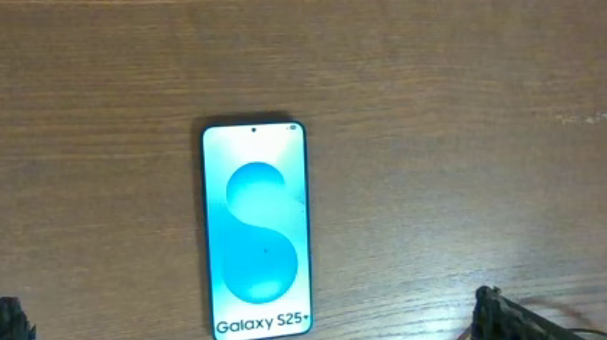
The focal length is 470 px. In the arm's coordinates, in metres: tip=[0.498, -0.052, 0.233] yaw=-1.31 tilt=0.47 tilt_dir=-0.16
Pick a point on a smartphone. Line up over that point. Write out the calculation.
Smartphone: pixel (254, 154)
Where the gripper would land: (182, 193)
Offset right in the image: about 0.049 m
Offset up in the image: about 0.027 m
Image right, in the arm's axes = (cos(yaw), sin(yaw)) = (cos(-1.31), sin(-1.31)) = (0.258, -0.966)
Image up, in the arm's axes = (-sin(yaw), cos(yaw)) = (0.966, 0.258)
Move = offset right * image right + offset up * image up = 0.049 * (0.258, -0.966) + 0.027 * (0.966, 0.258) = (0.039, -0.040) m
New position = tip + move = (0.498, -0.052) + (0.039, -0.040) = (0.537, -0.092) m
Distance to move = sqrt(0.039^2 + (-0.040)^2) = 0.056 m
Already lined up (within 0.02 m)? 0.056 >= 0.02, so no
